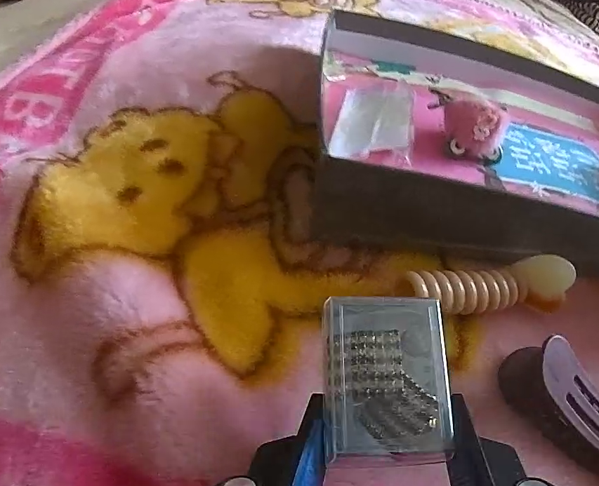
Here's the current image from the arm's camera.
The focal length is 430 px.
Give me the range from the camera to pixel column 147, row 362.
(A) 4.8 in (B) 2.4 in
A
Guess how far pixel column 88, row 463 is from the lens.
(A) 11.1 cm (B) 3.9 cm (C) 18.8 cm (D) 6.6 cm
A
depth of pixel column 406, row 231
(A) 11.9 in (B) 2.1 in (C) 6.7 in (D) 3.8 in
C
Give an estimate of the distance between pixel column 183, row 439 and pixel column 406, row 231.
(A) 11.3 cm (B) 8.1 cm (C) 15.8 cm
A
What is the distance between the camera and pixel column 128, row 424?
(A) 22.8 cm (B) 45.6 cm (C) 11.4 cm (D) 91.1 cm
C
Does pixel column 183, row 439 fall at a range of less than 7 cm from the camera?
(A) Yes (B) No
B
